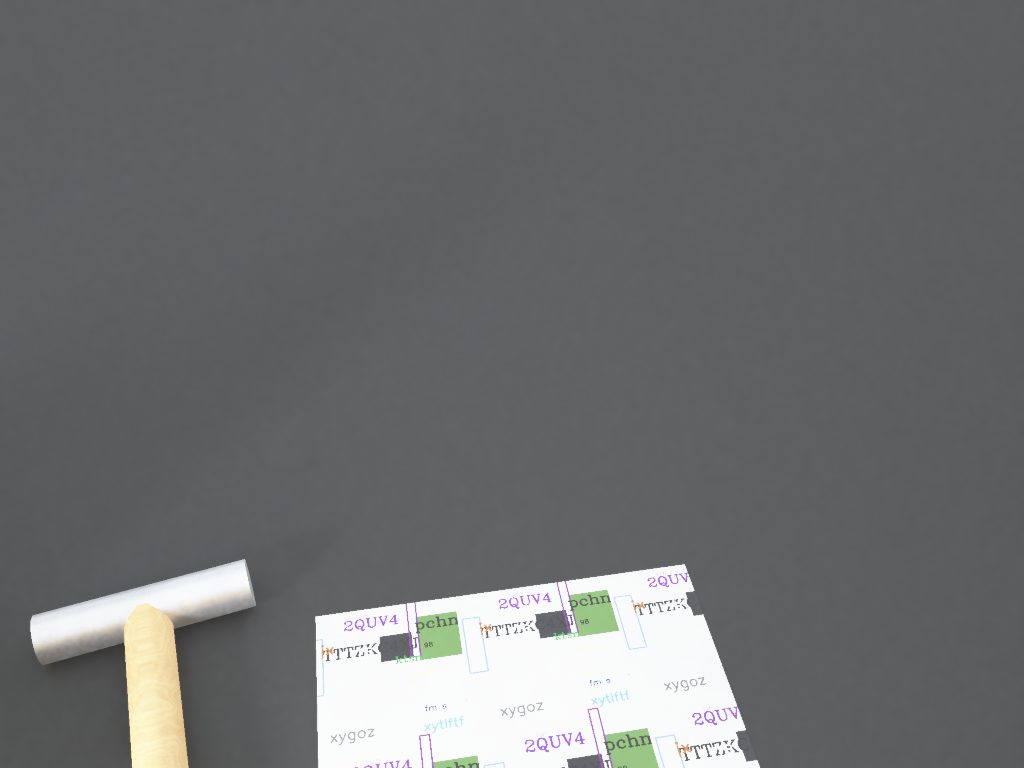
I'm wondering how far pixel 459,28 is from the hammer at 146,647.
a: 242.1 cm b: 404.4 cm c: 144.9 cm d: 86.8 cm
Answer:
d
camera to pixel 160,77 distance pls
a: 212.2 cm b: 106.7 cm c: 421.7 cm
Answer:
b
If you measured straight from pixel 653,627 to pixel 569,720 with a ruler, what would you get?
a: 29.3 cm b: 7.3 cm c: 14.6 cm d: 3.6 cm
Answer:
b
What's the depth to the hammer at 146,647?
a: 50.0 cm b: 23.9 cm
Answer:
a
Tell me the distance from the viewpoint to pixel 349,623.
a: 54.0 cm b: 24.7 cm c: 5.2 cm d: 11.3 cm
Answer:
a
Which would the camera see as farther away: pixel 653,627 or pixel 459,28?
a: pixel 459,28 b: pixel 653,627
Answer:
a
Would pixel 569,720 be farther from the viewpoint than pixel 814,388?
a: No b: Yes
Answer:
a
